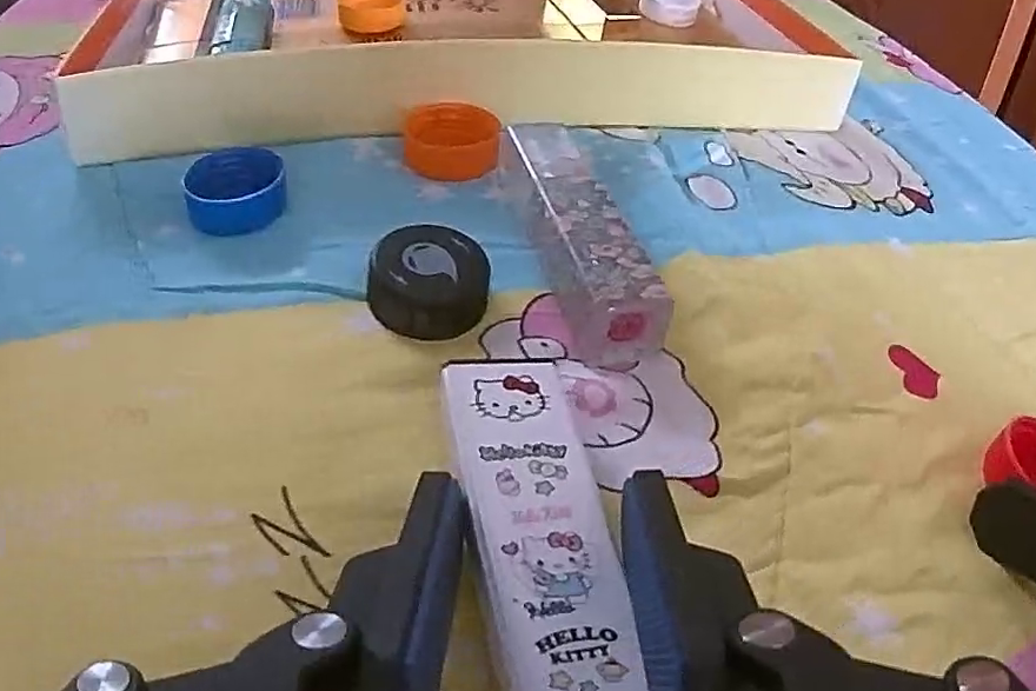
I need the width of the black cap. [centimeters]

2.8 cm

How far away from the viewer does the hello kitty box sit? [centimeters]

10.6 cm

